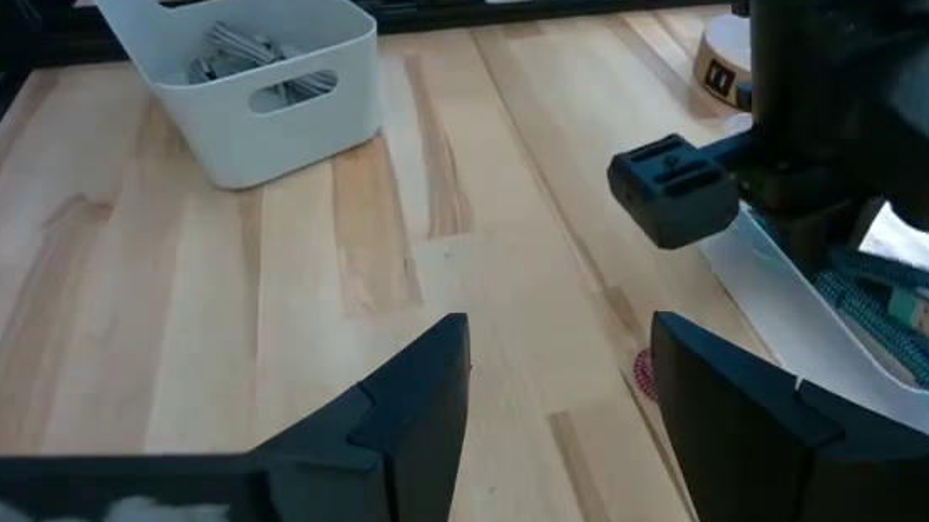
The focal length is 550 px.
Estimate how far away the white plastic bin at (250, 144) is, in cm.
35.3
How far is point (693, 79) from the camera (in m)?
0.484
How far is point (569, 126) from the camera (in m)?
0.426
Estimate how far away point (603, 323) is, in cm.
29.8
